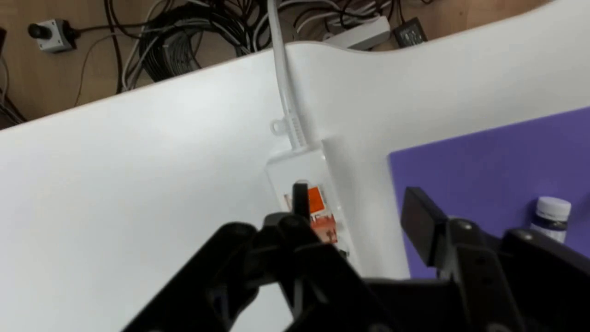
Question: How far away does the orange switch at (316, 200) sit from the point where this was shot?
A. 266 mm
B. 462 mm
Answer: A. 266 mm

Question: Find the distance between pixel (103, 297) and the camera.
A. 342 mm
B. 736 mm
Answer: A. 342 mm

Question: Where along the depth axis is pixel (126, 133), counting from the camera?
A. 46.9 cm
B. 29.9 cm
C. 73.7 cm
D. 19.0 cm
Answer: B. 29.9 cm

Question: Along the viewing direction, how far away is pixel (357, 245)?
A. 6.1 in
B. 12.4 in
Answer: B. 12.4 in

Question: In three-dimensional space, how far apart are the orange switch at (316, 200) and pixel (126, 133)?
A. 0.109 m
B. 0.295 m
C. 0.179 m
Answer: C. 0.179 m

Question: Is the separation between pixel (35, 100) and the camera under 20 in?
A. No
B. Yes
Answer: A. No

